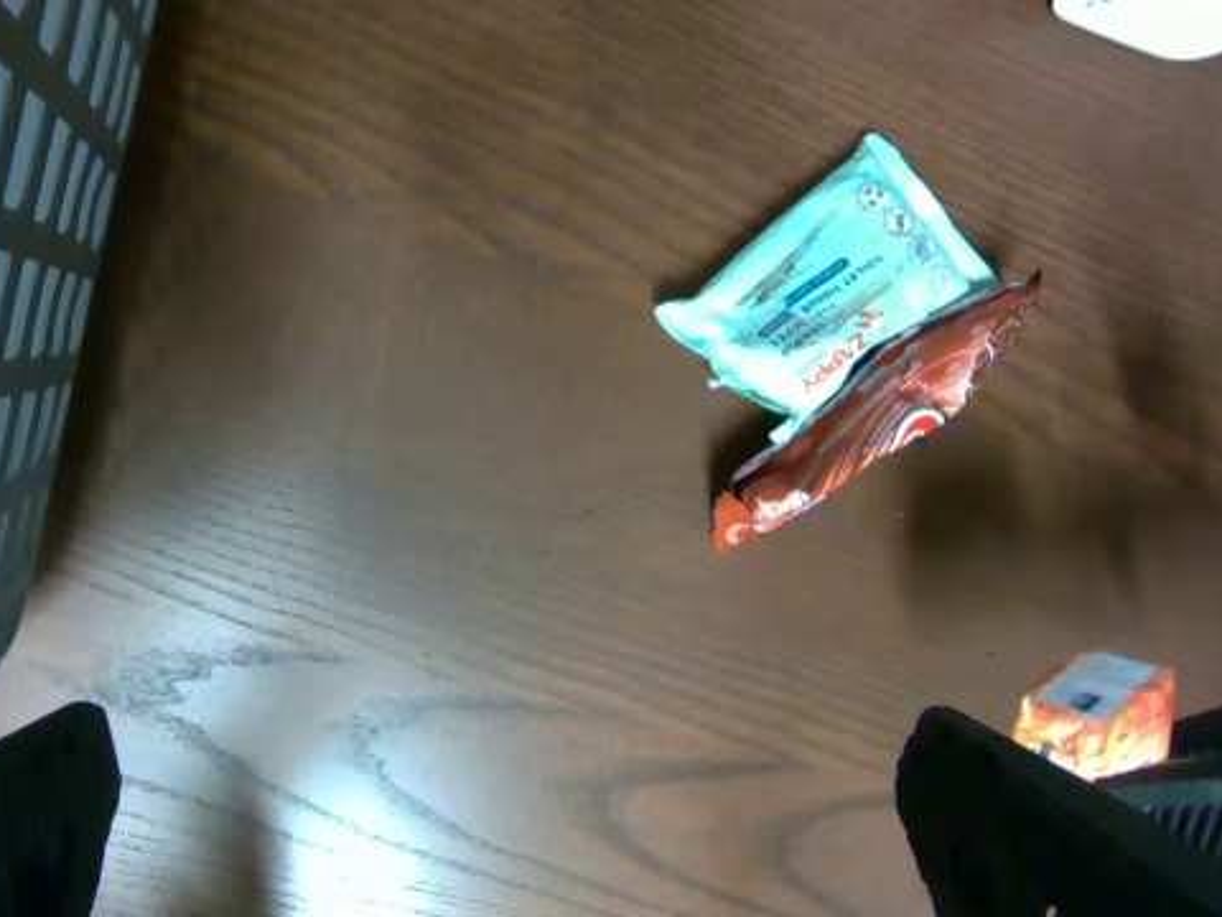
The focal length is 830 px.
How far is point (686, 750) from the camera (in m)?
0.386
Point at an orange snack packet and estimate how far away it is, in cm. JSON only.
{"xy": [1098, 709], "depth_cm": 26.0}
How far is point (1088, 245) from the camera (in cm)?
38.8
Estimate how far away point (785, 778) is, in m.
0.396
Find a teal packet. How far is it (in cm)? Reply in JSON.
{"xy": [861, 266], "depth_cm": 33.9}
